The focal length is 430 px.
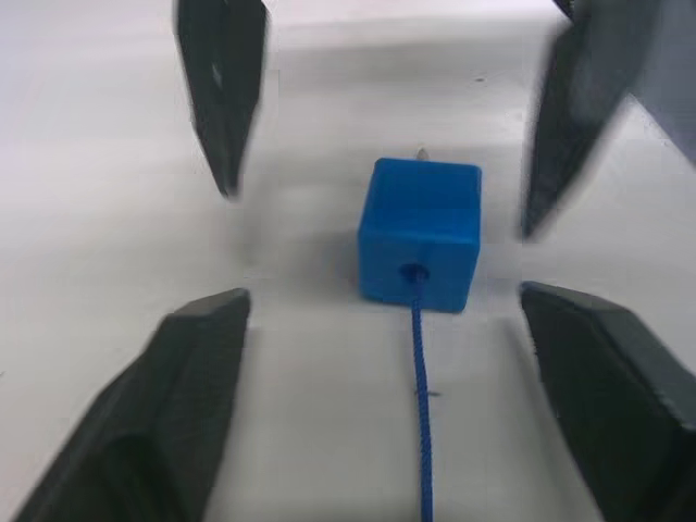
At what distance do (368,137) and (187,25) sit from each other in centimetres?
9.5

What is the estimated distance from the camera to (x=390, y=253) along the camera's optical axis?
10.6 centimetres

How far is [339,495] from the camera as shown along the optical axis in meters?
0.089

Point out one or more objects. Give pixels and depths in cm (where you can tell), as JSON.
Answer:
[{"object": "lace", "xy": [423, 406]}, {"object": "blue block", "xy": [419, 234], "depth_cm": 10.1}]

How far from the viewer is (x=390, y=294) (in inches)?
4.57

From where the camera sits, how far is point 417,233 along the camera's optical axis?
101mm

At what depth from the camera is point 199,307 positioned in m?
0.083

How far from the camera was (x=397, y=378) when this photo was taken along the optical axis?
0.105 m

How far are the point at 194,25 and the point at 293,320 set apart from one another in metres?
0.074

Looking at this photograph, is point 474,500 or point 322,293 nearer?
point 474,500

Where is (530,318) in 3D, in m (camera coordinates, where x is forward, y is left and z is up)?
(0.095, -0.040, -0.013)

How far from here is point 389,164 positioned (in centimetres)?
11.9

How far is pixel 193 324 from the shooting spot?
0.072m

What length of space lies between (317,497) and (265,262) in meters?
0.068

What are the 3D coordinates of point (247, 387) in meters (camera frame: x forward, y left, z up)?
(0.106, 0.025, -0.031)

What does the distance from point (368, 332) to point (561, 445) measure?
0.168ft

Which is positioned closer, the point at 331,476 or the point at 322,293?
the point at 331,476
